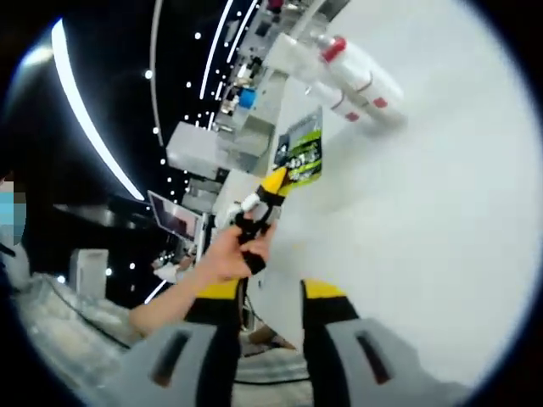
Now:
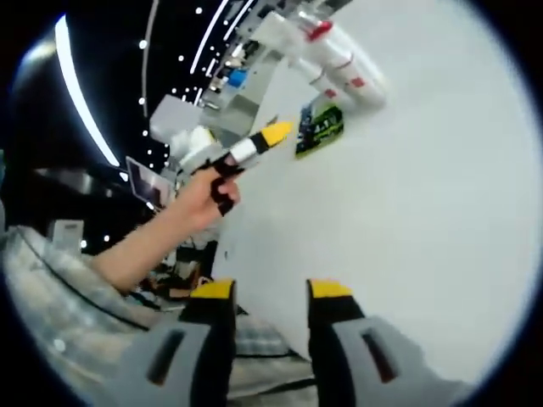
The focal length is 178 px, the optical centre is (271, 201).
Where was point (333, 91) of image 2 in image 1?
[355, 114]
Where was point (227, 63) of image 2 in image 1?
[234, 83]
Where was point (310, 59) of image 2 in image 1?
[328, 84]
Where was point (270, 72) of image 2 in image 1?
[279, 92]
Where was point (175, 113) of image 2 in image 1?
[190, 140]
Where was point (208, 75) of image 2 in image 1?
[217, 98]
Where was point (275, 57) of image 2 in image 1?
[281, 76]
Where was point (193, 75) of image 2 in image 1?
[203, 101]
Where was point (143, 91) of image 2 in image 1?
[156, 121]
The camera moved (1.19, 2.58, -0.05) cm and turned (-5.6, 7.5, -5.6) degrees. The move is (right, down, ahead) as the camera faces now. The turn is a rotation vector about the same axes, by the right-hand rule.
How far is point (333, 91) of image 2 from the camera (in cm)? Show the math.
In image 1: (355, 114)
Lens distortion: too large to triangulate
Estimated depth ~ 19.4 cm
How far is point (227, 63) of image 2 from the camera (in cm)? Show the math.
In image 1: (234, 83)
Lens distortion: too large to triangulate
Estimated depth ~ 406.7 cm
